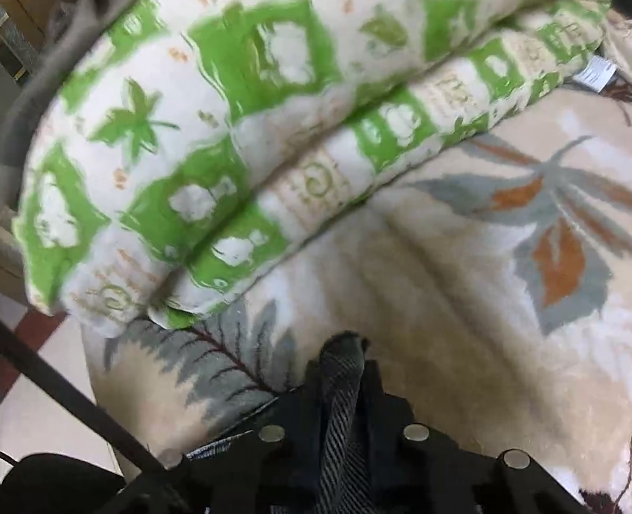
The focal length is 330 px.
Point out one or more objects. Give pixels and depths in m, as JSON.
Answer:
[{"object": "folded green-and-white patterned quilt", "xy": [254, 132], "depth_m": 0.116}, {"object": "pants", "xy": [342, 455], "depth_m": 0.085}, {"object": "blanket", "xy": [527, 320], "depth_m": 0.125}]

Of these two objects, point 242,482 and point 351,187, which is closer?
point 242,482

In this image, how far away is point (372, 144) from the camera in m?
0.155

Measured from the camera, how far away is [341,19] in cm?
10.2

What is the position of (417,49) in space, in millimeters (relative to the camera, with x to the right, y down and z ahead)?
(47, -103, 132)

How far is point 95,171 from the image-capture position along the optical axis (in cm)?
9.2

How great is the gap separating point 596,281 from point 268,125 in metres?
0.174

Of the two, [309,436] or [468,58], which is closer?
[309,436]

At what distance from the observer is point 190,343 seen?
16.7 centimetres

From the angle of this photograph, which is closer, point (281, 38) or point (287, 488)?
point (287, 488)

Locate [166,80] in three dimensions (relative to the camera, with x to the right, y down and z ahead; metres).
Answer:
(-0.050, -0.059, 0.090)

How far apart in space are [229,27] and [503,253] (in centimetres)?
15.4

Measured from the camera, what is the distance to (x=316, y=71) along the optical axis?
0.367 feet

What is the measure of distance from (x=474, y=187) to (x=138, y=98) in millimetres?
165

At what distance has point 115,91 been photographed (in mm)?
86

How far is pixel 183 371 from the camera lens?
161 mm

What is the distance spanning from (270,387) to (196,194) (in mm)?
91

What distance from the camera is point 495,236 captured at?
14.9 cm
